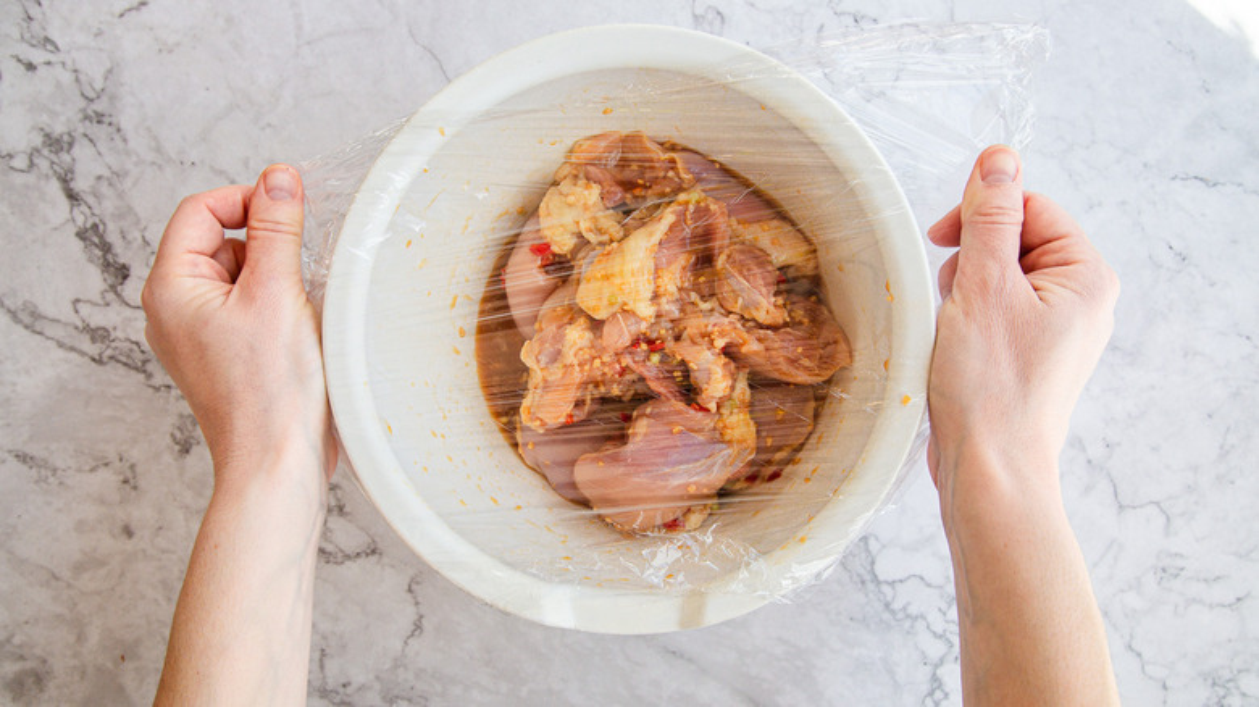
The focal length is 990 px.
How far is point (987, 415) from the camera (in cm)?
40.8
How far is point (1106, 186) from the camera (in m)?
0.543
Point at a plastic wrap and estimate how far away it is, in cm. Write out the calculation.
Position in the image: (651, 310)
Opposite edges: (367, 485), (1045, 39)
Apparent span = sqrt((1045 - 367)^2 + (485 - 39)^2) = 812 px
Physical span: about 35.3 cm
Distance from the camera = focal length * physical span / apparent span = 990 * 35.3 / 812 = 43.0 cm
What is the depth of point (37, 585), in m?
0.545
